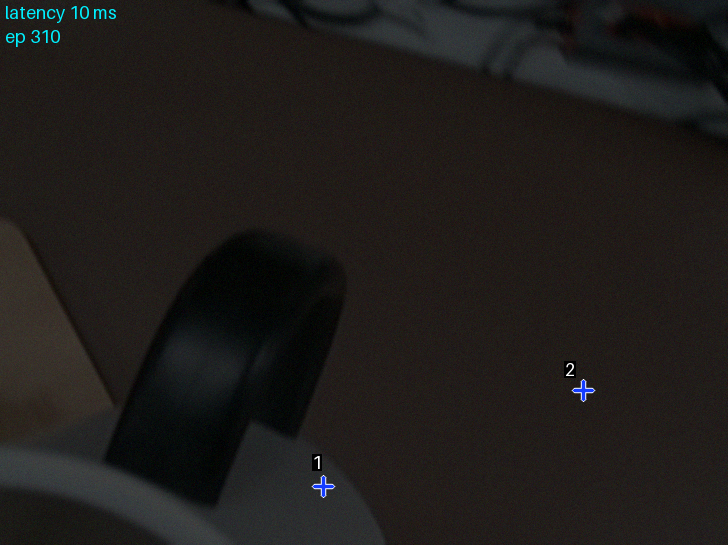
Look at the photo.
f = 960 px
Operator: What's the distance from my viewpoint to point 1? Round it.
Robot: About 16 centimeters.
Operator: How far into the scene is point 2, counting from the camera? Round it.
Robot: About 53 centimeters.
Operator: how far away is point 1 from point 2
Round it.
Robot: About 39 centimeters.
